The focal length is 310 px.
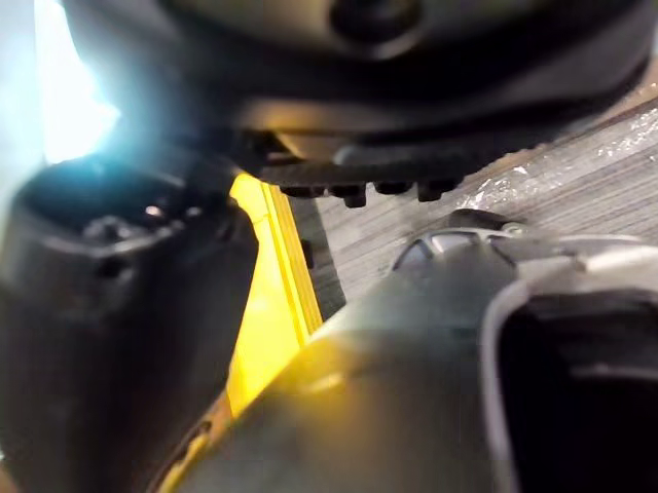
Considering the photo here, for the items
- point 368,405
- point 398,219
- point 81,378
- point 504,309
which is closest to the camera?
point 81,378

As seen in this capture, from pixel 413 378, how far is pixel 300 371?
0.092 ft

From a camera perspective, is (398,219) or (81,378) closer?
(81,378)

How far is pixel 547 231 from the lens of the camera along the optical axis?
515mm

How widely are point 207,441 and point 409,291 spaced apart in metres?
0.061

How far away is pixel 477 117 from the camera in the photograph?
2.10 inches

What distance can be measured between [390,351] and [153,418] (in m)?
0.051

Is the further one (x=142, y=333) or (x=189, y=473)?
(x=189, y=473)

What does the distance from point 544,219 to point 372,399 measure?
570 millimetres

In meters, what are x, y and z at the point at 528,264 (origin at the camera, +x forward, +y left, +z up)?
(0.118, -0.072, -0.005)

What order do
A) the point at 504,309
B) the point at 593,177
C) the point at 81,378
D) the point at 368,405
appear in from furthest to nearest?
1. the point at 593,177
2. the point at 504,309
3. the point at 368,405
4. the point at 81,378

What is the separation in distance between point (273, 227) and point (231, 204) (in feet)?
1.620

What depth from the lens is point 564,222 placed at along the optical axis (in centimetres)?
50.4

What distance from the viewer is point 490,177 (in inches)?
21.76

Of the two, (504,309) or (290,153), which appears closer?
(290,153)

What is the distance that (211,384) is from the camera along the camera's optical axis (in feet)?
0.210

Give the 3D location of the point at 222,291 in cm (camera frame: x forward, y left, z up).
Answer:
(6.1, 2.2, -0.8)

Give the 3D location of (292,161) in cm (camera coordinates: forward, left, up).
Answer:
(6.6, 0.9, 1.9)

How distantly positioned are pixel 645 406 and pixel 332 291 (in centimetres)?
62.0

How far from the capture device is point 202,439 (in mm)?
67

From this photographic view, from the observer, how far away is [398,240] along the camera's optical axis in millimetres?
630

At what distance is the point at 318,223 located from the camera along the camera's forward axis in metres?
0.717

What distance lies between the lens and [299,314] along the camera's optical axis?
52.7cm
